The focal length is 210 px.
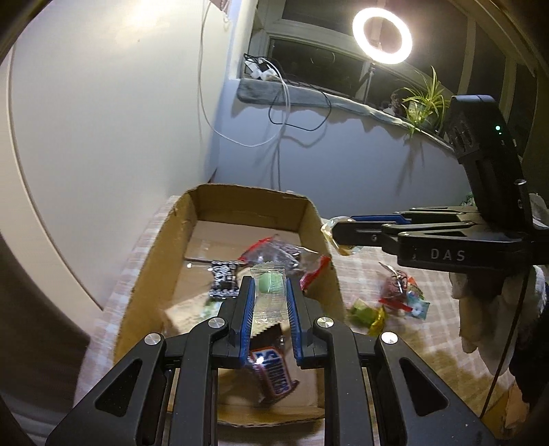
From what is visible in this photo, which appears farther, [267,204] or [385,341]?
[267,204]

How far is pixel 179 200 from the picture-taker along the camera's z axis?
0.746 ft

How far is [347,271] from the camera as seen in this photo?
0.27 meters

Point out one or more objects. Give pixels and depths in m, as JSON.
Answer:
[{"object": "pale green round sweet", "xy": [270, 282], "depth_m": 0.121}]

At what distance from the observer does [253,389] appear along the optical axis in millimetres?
139

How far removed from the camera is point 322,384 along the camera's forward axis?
149 mm

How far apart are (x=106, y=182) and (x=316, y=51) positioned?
1.36 metres

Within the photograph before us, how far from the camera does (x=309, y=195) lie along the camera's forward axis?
76.1 centimetres

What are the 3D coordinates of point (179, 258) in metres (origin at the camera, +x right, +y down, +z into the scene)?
(-0.103, 0.038, 0.225)

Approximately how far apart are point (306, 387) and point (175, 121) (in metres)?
0.41

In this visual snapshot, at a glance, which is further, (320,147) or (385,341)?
(320,147)

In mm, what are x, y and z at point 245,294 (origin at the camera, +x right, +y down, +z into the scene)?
(-12, 34, 100)

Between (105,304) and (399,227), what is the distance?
0.29 metres

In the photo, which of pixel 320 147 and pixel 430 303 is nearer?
pixel 430 303

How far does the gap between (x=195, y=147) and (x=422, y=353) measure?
560 millimetres

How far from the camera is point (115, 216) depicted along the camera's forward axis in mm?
194

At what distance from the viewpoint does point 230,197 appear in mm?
268

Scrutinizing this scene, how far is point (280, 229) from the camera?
11.77 inches
